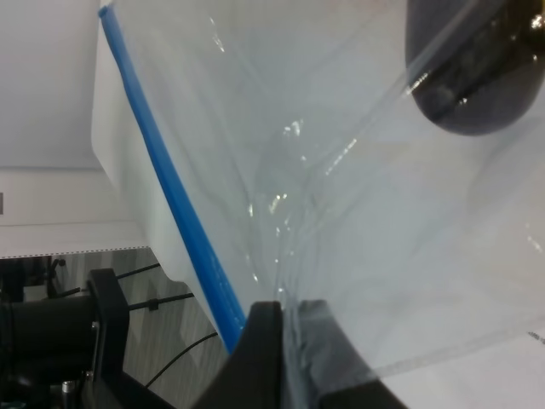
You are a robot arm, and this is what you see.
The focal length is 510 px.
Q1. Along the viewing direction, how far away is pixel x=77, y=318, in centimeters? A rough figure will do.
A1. It's about 60 centimeters away.

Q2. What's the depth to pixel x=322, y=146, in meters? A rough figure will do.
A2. Close to 0.34 meters.

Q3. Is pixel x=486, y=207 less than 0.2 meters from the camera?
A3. no

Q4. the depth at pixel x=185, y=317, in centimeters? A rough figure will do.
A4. About 276 centimeters.

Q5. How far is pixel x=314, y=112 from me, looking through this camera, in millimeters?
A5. The depth is 347 millimeters.

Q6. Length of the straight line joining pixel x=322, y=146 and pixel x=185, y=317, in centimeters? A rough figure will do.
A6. approx 255 centimeters

